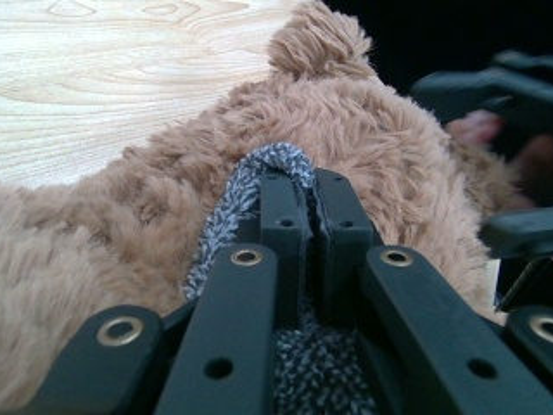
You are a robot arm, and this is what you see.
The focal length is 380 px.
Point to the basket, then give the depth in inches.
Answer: I don't see any basket in this image.
